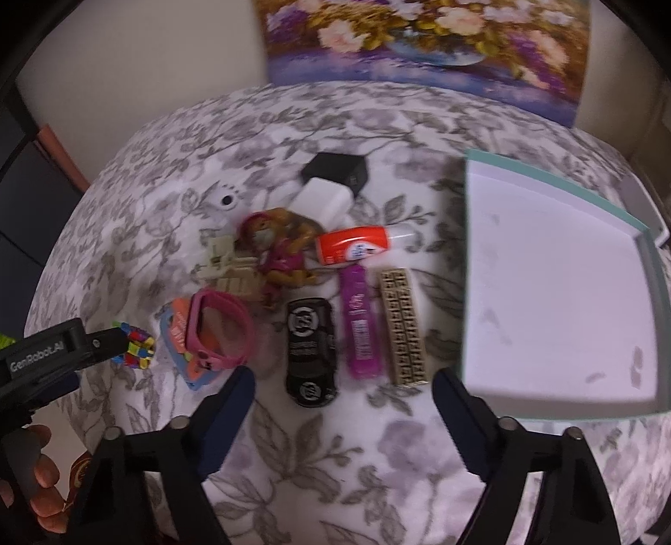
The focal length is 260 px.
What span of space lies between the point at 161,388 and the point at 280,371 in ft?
0.350

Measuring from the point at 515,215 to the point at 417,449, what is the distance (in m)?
0.216

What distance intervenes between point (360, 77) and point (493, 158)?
1.039ft

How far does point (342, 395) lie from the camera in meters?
0.150

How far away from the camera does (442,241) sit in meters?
0.198

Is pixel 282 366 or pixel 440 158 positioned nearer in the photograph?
pixel 282 366

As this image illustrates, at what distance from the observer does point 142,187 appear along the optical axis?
12.40 inches

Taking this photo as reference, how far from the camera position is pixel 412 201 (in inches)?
8.74

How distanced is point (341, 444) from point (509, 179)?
0.279m

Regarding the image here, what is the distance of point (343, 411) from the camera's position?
0.144 meters

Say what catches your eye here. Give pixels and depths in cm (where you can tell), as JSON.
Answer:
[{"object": "black block", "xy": [337, 169], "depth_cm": 21.4}, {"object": "flower painting", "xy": [426, 34]}, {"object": "blue-and-orange case", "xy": [176, 337], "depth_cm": 15.9}, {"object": "teal-rimmed tray", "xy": [653, 261]}]

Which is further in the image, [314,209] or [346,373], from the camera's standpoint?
[314,209]

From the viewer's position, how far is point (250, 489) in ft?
0.395

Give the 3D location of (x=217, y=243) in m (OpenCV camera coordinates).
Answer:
(-0.082, -0.021, 0.168)

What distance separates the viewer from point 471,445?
6.2cm

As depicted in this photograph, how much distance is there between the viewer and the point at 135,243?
0.821 ft

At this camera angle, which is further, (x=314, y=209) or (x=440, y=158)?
(x=440, y=158)

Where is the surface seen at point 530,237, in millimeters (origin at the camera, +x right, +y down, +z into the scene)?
(174, -36, 188)
